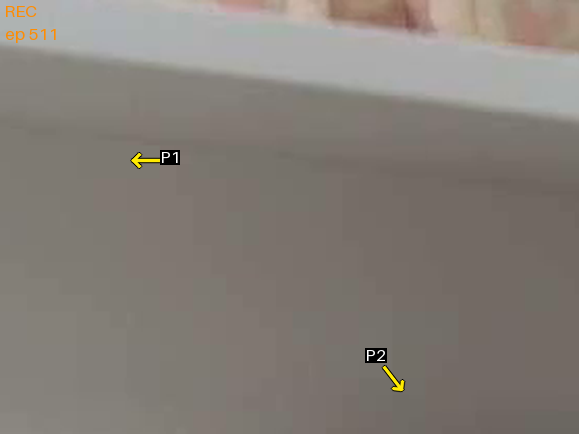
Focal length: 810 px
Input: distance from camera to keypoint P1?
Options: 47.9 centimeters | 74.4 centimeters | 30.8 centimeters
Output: 47.9 centimeters
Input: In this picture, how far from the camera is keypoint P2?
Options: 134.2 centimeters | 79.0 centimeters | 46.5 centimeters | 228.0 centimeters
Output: 46.5 centimeters
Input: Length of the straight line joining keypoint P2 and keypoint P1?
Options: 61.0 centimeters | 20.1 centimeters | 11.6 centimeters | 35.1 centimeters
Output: 20.1 centimeters
